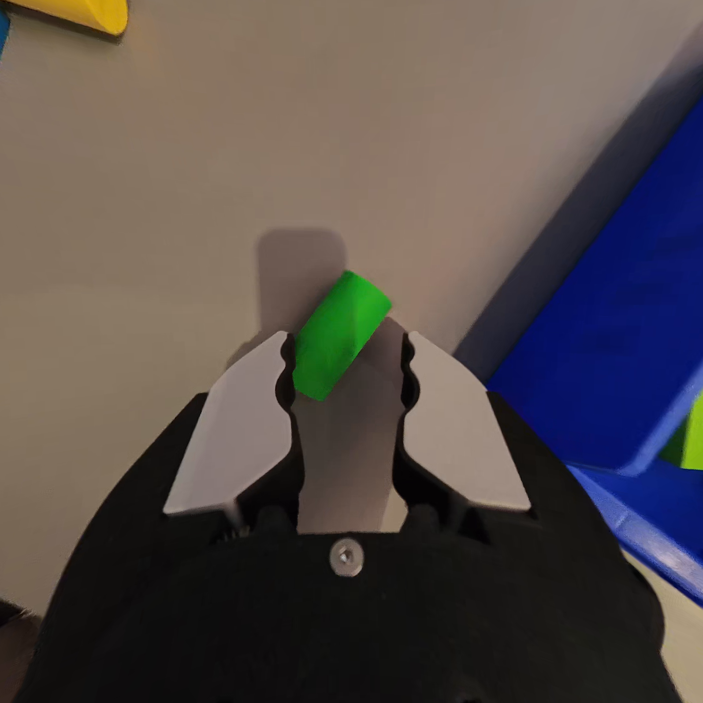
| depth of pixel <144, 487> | 6.5cm |
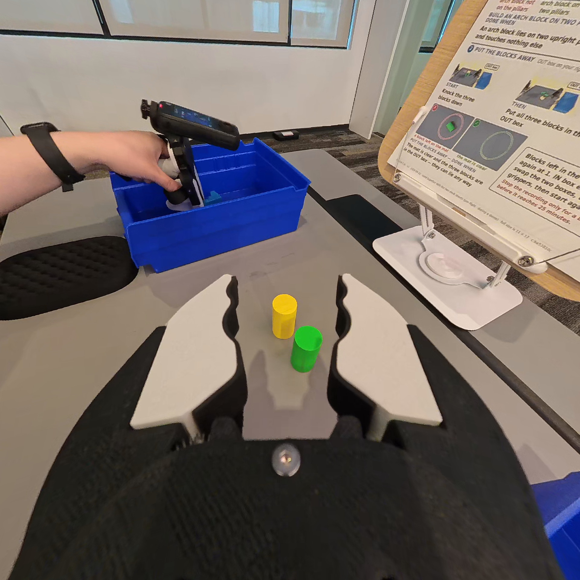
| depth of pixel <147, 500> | 4.5cm |
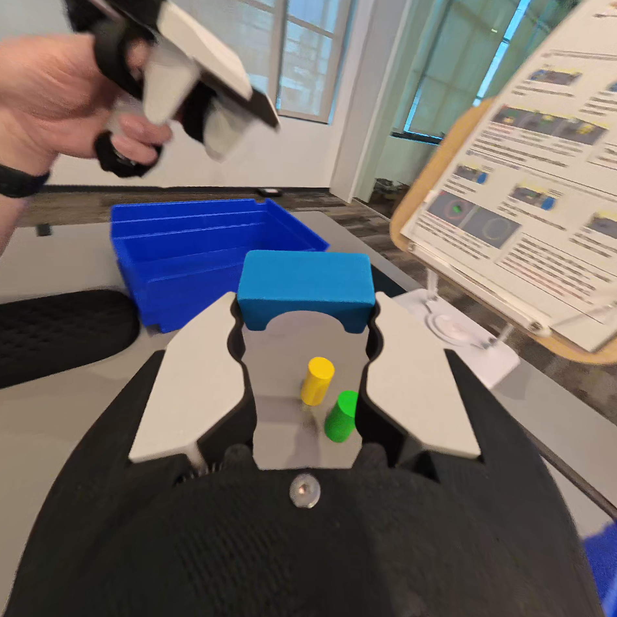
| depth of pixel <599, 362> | 28.7cm |
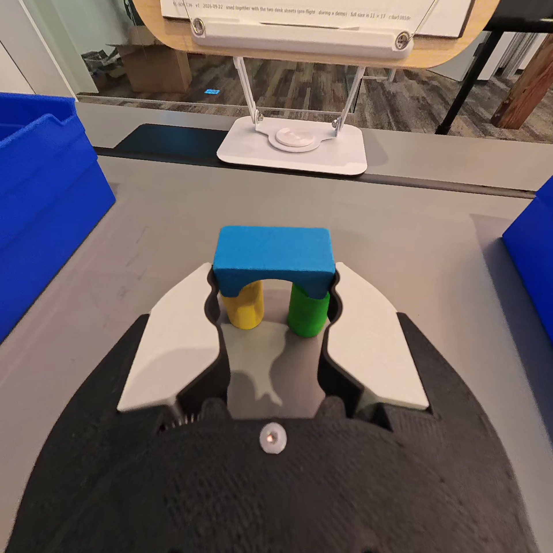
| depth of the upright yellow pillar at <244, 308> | 16.1cm |
